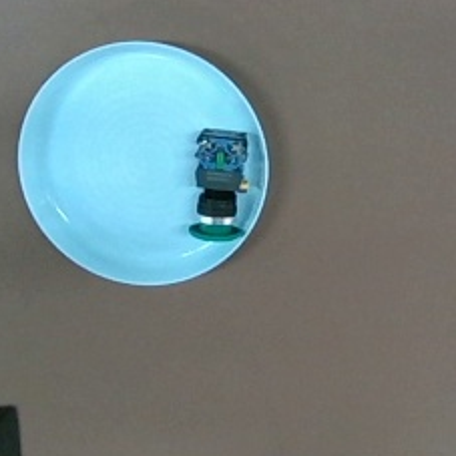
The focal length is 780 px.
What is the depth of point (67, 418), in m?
0.626
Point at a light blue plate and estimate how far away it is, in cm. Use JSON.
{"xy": [111, 127], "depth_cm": 57.6}
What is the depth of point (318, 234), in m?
0.591
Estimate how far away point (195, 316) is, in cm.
60.6
